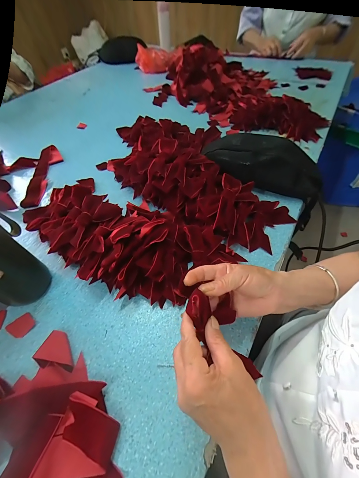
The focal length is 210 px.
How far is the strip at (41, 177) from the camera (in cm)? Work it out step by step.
Opposite edges: (56, 148), (23, 208)
Real size ≈ 18.7 cm
Size in the image = √((56 - 23)² + (208 - 148)²) = 68 px
Distance = focal length · real size / size in the image = 210 · 18.7 / 68 = 57.8 cm
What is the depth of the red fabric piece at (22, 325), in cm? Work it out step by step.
Opposite edges: (9, 333), (32, 316)
Real size ≈ 4.7 cm
Size in the image = √((32 - 9)² + (333 - 316)²) = 29 px
Distance = focal length · real size / size in the image = 210 · 4.7 / 29 = 34.0 cm
